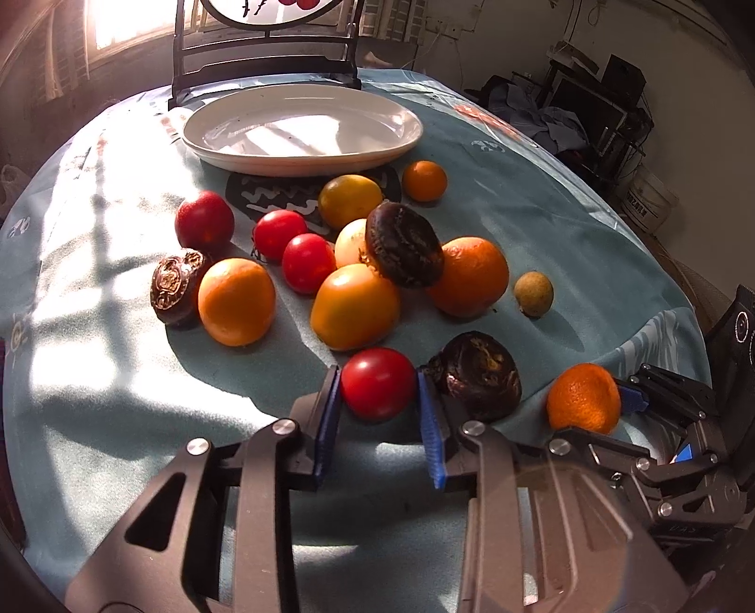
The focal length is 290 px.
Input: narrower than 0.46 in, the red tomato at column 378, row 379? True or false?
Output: false
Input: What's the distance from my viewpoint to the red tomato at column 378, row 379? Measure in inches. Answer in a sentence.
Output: It's roughly 4.1 in from the lens.
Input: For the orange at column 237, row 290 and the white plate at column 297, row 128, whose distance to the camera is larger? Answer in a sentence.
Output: The white plate, it's more distant.
